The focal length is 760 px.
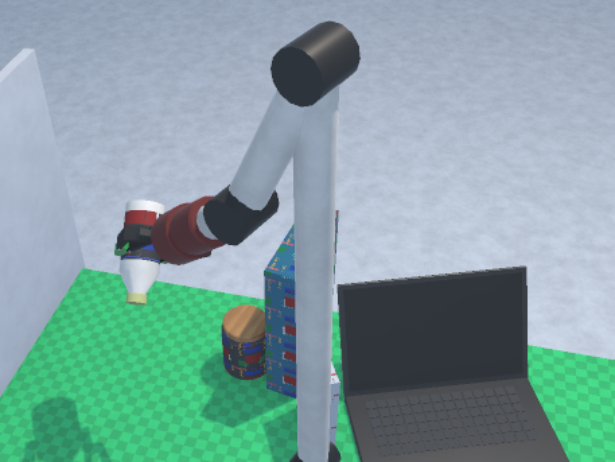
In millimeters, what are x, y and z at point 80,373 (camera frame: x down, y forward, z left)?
(266, 1364, 424)

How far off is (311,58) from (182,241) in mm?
324

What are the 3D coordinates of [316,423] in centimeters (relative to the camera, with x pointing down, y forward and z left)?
(26.5, 103.8, -1.3)

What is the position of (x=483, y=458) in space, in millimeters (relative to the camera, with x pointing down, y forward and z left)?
(368, 1246, -283)

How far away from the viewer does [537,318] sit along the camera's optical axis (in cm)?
256.3

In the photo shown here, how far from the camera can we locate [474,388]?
4.451 feet

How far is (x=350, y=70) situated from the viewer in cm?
73.2

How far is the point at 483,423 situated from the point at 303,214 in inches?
26.07

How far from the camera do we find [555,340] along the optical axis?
8.174ft

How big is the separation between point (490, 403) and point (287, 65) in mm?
839

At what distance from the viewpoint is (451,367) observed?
1.35m

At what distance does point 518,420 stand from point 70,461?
758 millimetres

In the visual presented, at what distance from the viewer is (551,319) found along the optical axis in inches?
100.79

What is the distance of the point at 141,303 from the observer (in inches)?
42.54

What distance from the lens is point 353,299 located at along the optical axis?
130.6 cm

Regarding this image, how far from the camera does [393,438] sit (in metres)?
1.27
